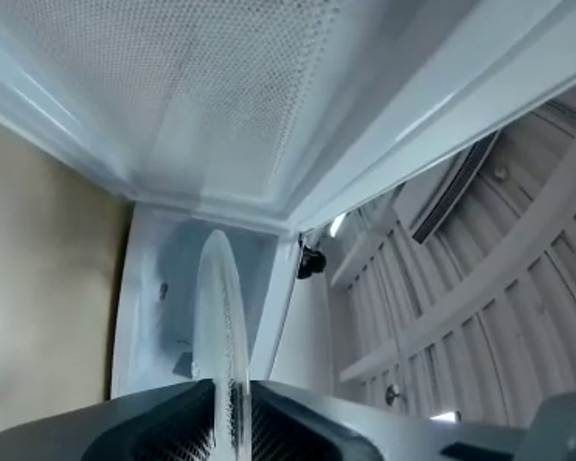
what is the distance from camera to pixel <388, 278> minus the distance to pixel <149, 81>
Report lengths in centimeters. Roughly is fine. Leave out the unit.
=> 313
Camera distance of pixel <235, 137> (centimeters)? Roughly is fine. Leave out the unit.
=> 13
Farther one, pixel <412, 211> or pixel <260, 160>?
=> pixel <412, 211>
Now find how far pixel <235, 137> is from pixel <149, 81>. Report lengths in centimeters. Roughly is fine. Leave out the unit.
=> 5
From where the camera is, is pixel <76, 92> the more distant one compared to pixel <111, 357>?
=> No.
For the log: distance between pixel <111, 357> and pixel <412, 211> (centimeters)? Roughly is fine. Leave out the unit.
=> 289
